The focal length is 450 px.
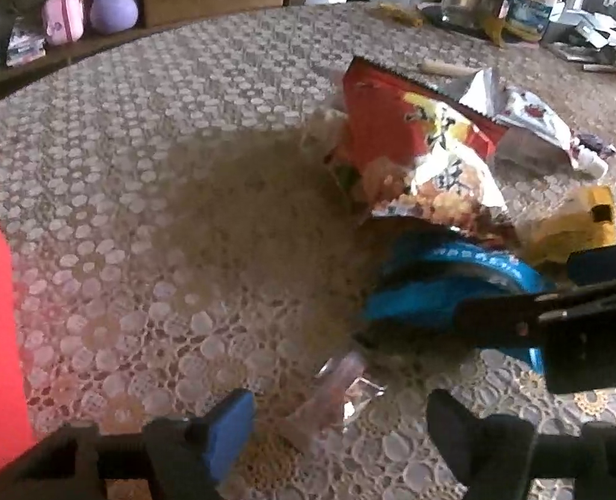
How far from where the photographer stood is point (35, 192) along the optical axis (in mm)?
266

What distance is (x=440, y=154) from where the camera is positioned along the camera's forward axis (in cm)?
20.4

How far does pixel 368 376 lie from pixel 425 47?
39.9cm

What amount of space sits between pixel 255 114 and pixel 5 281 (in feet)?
0.69

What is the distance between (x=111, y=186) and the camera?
0.27 meters

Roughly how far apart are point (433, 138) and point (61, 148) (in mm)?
267

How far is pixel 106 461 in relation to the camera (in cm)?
8.4

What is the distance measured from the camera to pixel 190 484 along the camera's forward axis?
0.231ft

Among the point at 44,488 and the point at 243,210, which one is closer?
the point at 44,488

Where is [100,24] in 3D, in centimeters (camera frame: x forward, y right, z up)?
(127.9, -71.5, 78.2)

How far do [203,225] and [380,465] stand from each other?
0.16 metres

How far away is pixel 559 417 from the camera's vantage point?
17.0 cm

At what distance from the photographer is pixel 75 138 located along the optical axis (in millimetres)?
309

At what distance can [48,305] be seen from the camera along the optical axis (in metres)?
0.20

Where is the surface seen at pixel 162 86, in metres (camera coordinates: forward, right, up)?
(0.360, -0.128, 0.143)

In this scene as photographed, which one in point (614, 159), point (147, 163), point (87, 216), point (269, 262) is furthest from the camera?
point (614, 159)

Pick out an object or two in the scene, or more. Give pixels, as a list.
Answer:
- small clear pink-tinted wrapper (336, 400)
